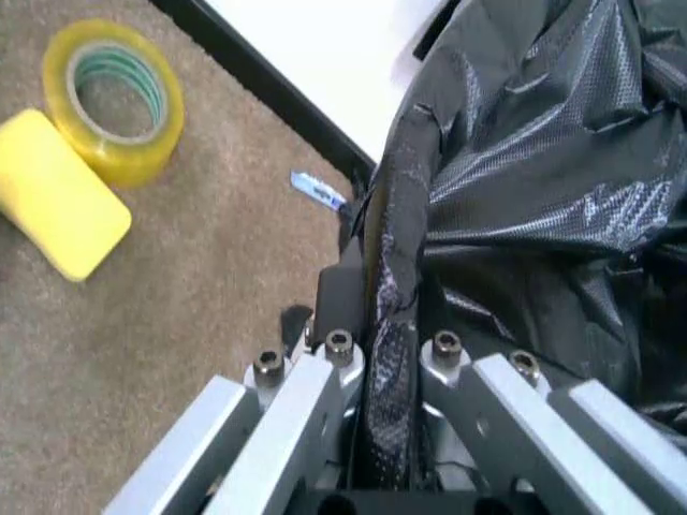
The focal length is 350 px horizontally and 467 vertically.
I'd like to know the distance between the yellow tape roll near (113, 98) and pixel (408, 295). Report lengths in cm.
41.7 centimetres
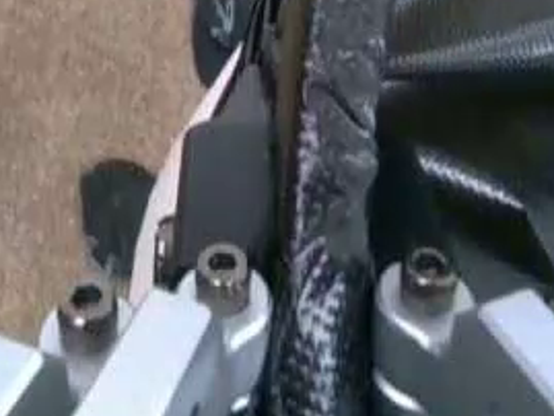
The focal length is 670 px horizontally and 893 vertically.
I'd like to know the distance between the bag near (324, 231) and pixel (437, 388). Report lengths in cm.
2.2 centimetres
